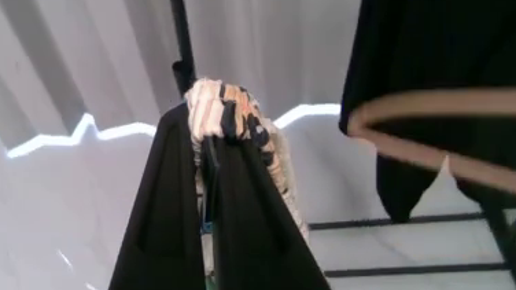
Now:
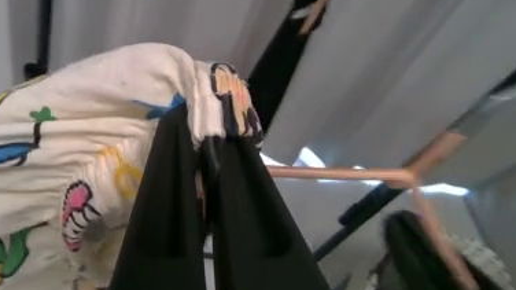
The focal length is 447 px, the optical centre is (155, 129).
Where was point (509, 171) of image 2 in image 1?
out of view
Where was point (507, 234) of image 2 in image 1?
out of view
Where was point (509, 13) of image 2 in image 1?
out of view
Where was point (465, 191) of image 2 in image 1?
out of view
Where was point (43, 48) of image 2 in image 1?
[186, 36]
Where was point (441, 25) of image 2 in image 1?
out of view
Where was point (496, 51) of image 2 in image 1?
out of view
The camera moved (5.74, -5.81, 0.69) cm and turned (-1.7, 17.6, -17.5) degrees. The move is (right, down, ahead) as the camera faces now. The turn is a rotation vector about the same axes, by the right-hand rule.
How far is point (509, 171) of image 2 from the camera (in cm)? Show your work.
Match in image 1: out of view, so can't triangulate
Estimated depth ≈ 161.4 cm
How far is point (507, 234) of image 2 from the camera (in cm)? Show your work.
Match in image 1: out of view, so can't triangulate
Estimated depth ≈ 163.1 cm
